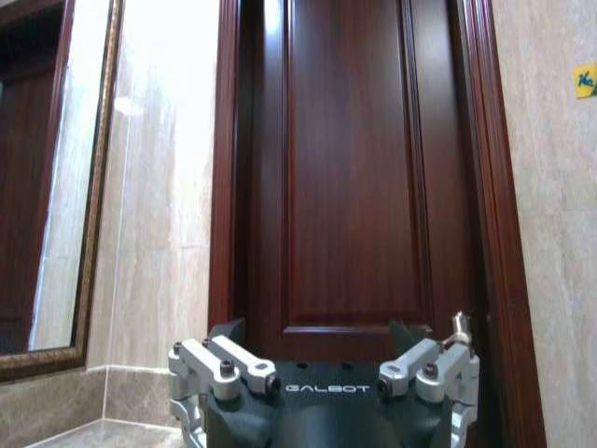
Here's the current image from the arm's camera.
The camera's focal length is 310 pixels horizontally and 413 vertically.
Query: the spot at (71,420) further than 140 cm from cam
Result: No.
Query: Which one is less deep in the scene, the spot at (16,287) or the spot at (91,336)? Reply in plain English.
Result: Checking the spot at (16,287) against the spot at (91,336), the one with less depth is the spot at (91,336).
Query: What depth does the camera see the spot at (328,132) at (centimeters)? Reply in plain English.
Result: The depth of the spot at (328,132) is 104.0 cm.
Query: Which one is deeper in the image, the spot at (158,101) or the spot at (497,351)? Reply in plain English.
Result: Comparing the spot at (497,351) with the spot at (158,101), the object at greater depth is the spot at (158,101).
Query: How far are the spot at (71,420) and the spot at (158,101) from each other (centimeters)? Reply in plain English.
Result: Taking depth into account, the spot at (71,420) and the spot at (158,101) are 79.4 cm apart.
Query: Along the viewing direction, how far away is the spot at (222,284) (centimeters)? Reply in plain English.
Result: As far as I can tell, the spot at (222,284) is 90.9 cm from the camera.
